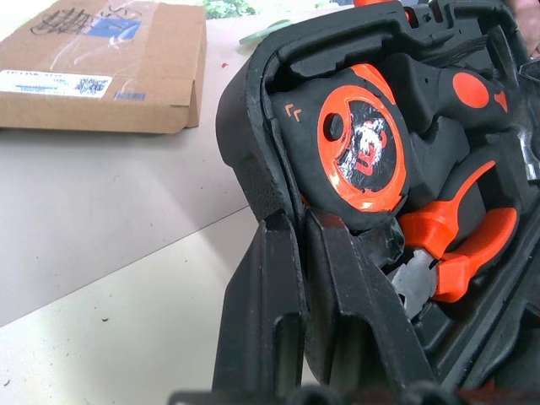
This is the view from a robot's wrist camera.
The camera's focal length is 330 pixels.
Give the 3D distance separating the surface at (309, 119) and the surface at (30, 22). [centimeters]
~23.1 cm

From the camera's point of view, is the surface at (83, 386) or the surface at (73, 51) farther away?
The surface at (73, 51)

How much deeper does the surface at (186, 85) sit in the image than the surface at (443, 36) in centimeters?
~5.2 cm

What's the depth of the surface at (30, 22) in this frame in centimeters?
~22.3 cm

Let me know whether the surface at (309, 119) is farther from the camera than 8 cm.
Yep

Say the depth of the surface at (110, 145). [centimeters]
~20.2 cm

